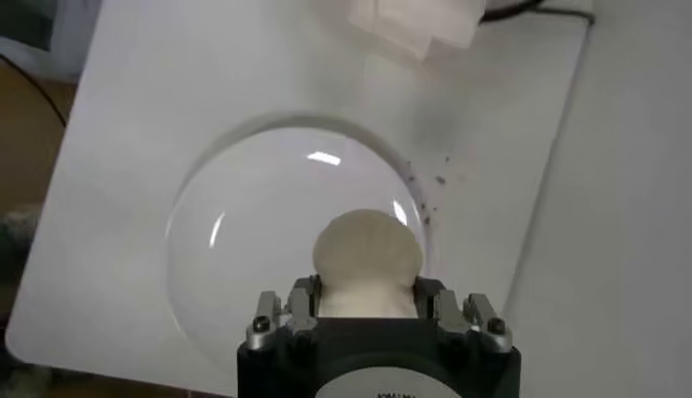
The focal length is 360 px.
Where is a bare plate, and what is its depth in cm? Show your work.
Location: (238, 260)
Edge pixels: (173, 310), (378, 154)
Apparent span = sqrt((378 - 173)**2 + (310 - 154)**2) = 258 px
Actual span ~ 29.3 cm
Distance = focal length * actual span / apparent span = 360 * 29.3 / 258 = 40.9 cm
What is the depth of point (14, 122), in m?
1.019
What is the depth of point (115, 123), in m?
0.389
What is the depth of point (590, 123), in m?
0.488
